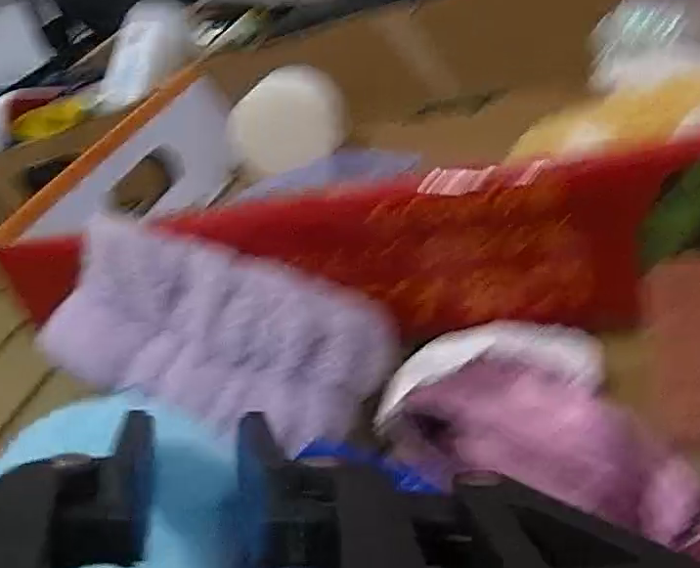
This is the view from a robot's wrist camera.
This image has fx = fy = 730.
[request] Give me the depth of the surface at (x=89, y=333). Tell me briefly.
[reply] About 0.205 m.
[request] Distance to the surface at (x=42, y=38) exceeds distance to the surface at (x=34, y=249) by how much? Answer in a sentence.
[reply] The surface at (x=42, y=38) is 0.541 m farther back.
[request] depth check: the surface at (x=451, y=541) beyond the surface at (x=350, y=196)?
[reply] No.
